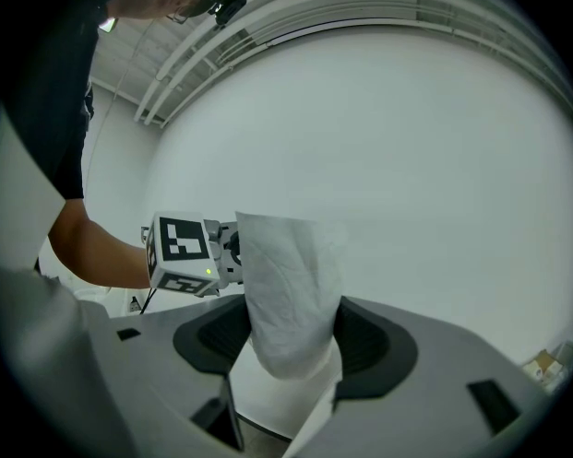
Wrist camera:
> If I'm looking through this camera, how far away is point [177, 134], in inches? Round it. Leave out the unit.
41
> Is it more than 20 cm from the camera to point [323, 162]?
Yep.
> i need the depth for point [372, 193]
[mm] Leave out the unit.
304
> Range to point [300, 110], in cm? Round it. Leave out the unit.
44
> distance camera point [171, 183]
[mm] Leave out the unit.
844
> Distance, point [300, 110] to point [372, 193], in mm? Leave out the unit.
428
